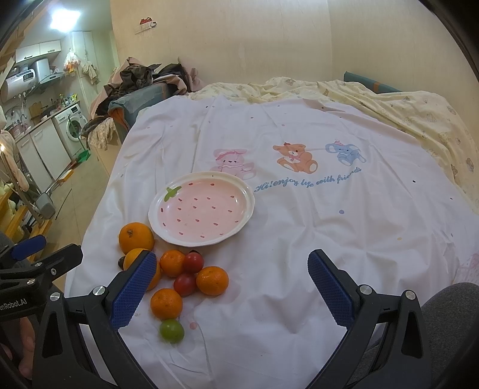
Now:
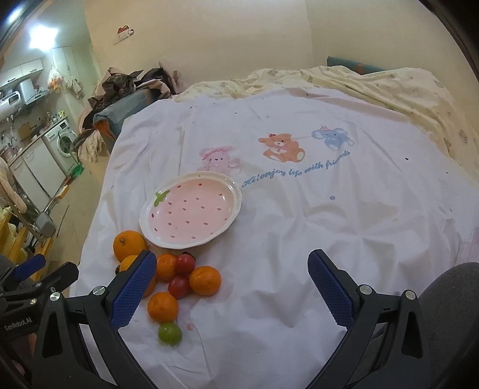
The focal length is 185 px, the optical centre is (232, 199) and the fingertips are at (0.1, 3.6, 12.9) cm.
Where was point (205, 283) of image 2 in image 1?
[213, 283]
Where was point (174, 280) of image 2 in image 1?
[180, 277]
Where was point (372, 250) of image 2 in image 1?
[376, 265]
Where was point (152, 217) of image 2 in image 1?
[161, 212]
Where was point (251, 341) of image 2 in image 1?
[255, 344]
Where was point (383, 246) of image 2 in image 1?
[386, 262]
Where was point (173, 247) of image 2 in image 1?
[181, 244]
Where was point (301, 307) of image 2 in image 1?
[305, 314]
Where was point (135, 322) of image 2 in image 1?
[136, 316]
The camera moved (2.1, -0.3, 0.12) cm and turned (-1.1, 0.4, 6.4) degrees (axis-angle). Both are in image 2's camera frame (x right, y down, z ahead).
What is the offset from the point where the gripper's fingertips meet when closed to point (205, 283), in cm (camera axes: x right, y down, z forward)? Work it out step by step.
In image 1: (213, 283)
Lens distortion: too large to triangulate
Depth: about 21.9 cm
Right of the camera: about -3.5 cm
Down from the camera: about 10.8 cm
From the fingertips = (right, down, depth) - fingertips = (-3.5, 10.8, 21.9) - (0.1, 3.6, 12.9) = (-3.6, 7.2, 9.0) cm
Between the fingers? no
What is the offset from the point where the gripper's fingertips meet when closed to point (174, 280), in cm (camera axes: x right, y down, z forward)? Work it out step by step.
In image 1: (180, 277)
Lens distortion: too large to triangulate
Depth: about 23.1 cm
Right of the camera: about -8.1 cm
Down from the camera: about 11.3 cm
From the fingertips = (right, down, depth) - fingertips = (-8.1, 11.3, 23.1) - (0.1, 3.6, 12.9) = (-8.2, 7.7, 10.2) cm
Between the fingers? no
